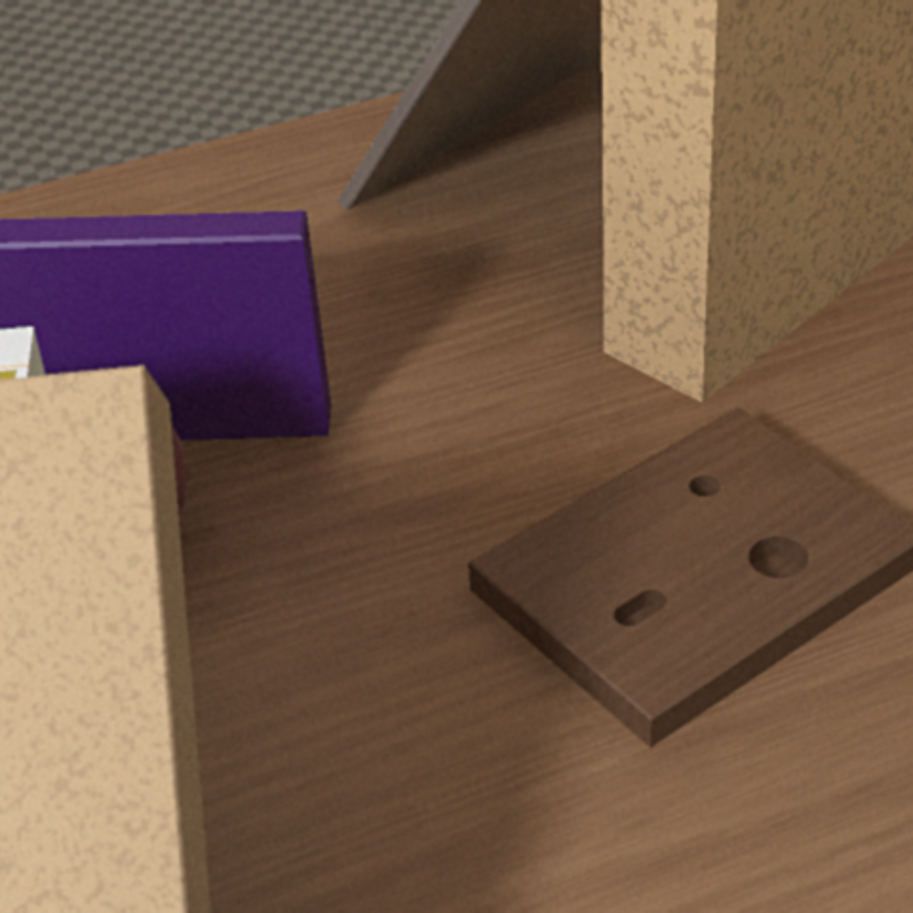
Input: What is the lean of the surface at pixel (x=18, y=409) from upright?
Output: Approx. 51 degrees
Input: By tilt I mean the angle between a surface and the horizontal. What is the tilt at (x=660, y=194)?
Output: Approx. 90 degrees
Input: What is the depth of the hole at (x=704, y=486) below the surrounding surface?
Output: Approx. 0.2 inches
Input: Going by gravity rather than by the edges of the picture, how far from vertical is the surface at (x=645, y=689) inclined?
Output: Approx. 90 degrees
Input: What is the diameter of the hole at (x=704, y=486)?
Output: Approx. 0.3 inches
